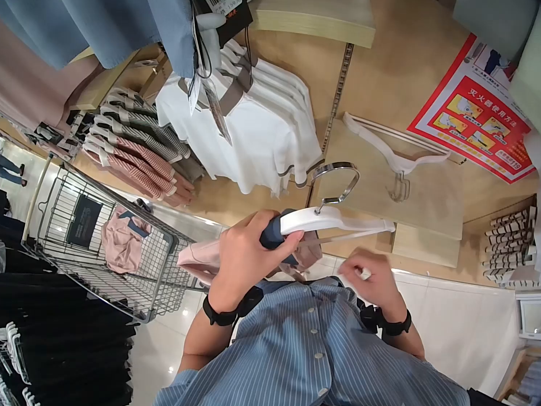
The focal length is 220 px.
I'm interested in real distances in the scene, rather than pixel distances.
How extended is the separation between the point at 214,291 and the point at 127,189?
179.5cm

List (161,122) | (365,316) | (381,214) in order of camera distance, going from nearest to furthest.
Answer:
(365,316) < (381,214) < (161,122)

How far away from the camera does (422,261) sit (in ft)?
3.91

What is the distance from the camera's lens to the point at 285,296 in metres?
0.53

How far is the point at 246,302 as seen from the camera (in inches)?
13.45

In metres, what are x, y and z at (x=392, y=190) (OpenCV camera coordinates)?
(0.396, -0.041, 0.649)

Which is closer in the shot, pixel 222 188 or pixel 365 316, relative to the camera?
pixel 365 316

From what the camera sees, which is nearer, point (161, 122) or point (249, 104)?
point (249, 104)

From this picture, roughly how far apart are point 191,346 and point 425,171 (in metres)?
0.83

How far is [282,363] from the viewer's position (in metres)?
0.27

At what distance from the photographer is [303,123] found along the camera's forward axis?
0.58m

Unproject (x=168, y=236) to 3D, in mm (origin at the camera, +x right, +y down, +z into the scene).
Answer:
(-348, 114, 698)

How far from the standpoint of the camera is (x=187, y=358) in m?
0.31

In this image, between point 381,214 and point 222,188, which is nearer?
point 381,214

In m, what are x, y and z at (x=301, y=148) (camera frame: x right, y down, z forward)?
(0.089, -0.153, 0.614)

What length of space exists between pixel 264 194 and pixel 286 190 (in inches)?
9.98

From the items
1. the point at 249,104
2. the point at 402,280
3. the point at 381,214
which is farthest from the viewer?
the point at 402,280

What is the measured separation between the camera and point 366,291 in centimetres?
29.6

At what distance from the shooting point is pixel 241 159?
82.3cm

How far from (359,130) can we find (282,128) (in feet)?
1.08

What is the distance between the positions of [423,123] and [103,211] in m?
1.56

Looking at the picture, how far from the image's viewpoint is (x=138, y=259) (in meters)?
1.03

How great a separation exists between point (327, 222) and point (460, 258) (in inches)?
64.04
